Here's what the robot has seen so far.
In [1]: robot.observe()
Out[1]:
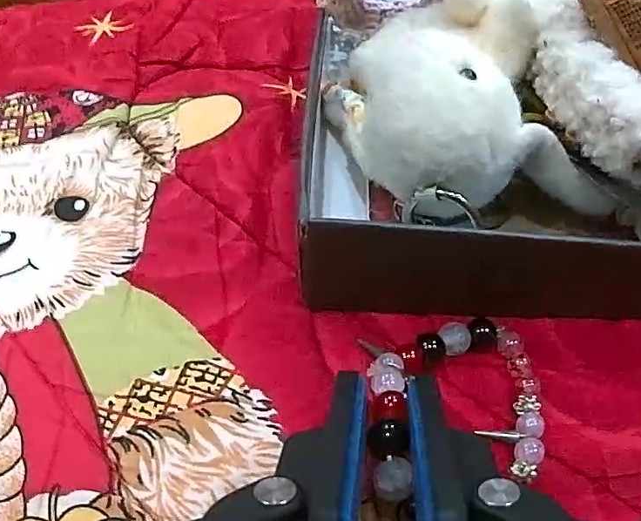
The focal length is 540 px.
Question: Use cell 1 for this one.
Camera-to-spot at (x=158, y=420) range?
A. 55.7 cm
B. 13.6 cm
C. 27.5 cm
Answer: B

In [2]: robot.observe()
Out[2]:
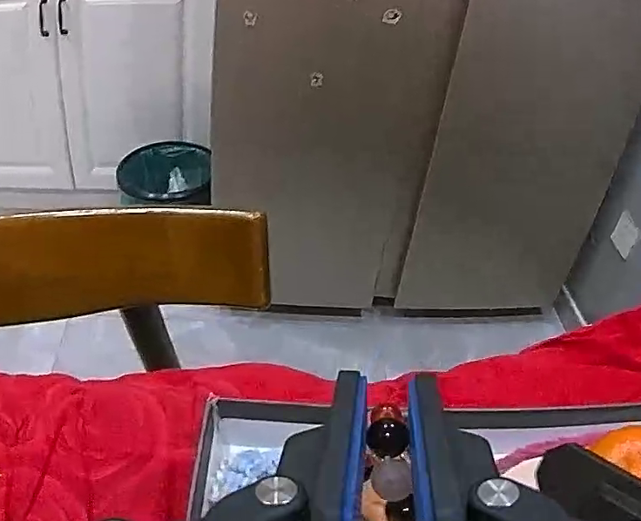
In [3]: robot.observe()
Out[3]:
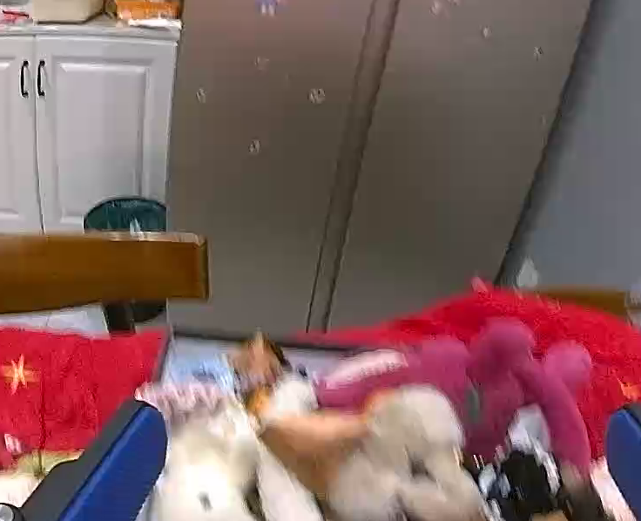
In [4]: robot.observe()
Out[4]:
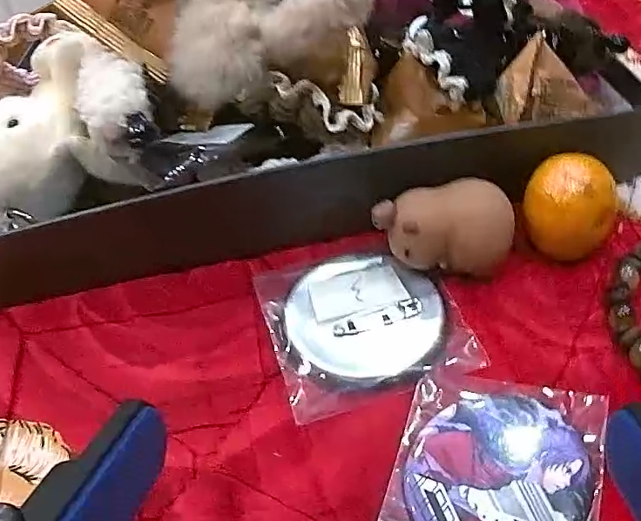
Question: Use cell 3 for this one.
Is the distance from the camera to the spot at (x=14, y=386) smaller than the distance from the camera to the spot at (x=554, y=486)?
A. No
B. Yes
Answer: A

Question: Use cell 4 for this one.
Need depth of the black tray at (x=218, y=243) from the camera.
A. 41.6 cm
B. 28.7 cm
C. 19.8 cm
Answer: C

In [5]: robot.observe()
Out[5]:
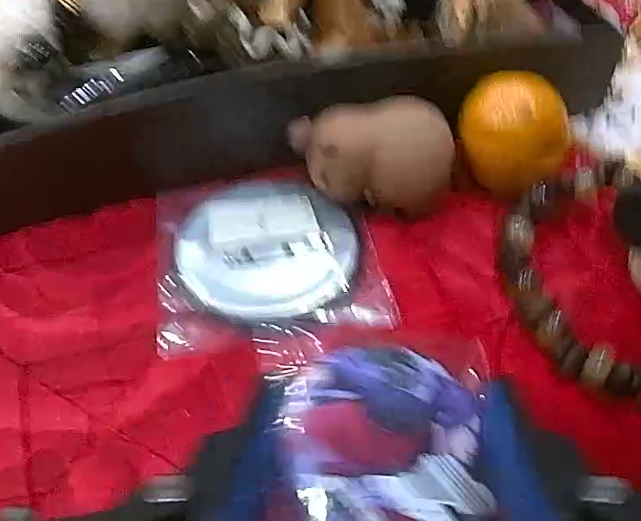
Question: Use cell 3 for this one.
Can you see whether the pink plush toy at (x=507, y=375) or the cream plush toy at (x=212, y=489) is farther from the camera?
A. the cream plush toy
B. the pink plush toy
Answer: B

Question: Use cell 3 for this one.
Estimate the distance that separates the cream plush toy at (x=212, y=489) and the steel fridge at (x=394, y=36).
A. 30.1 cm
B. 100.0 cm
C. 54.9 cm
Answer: B

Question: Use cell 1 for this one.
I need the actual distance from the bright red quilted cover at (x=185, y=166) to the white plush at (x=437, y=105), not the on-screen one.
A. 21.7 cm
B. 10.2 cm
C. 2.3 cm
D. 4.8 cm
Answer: B

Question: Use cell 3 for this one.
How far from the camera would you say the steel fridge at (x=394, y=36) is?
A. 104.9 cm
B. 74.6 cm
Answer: A

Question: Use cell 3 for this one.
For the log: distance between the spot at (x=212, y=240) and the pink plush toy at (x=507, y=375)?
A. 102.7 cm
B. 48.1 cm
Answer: A

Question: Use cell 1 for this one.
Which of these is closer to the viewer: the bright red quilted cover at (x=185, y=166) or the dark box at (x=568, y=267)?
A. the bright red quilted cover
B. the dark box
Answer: B

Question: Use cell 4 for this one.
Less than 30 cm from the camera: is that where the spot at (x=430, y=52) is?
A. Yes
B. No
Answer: A

